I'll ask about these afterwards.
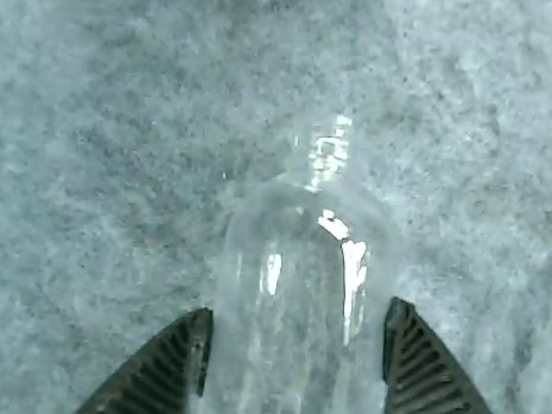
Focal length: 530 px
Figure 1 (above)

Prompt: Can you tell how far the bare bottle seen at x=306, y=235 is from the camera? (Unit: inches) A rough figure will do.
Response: 5 in.

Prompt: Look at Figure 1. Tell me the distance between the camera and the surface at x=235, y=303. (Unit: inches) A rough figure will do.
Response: 5 in.

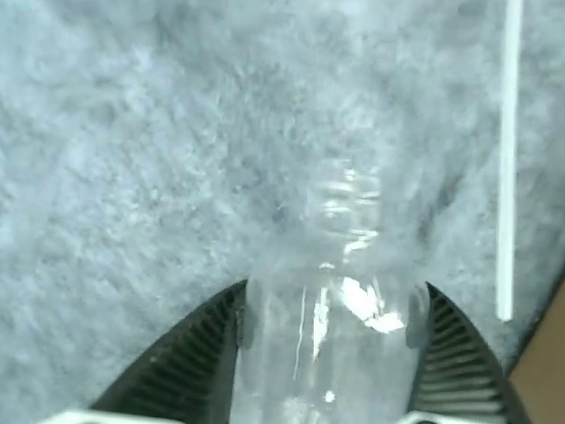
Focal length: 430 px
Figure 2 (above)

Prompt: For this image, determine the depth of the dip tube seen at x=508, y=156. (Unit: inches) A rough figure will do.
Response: 5 in.

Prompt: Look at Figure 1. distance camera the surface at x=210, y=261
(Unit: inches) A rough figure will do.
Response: 6 in.

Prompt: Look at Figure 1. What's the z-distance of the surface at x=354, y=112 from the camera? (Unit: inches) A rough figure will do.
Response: 6 in.

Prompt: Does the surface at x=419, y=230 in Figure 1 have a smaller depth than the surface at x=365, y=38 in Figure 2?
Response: No.

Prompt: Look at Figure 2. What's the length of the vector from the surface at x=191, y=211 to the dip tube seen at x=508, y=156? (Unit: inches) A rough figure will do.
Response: 4 in.

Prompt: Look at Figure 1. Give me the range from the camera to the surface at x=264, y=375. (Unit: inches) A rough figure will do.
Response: 5 in.

